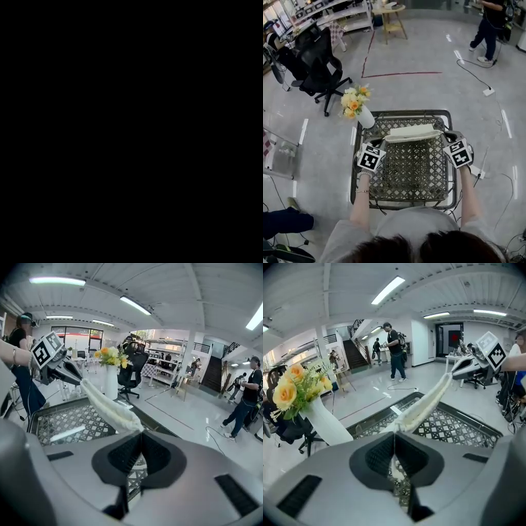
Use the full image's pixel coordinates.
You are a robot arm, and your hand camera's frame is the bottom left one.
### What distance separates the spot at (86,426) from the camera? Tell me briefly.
Close to 0.35 m.

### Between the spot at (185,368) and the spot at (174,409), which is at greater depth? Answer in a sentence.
The spot at (185,368) is farther.

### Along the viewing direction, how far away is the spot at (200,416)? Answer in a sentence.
It's roughly 1.45 m from the lens.

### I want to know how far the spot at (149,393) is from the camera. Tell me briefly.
About 2.28 m from the camera.

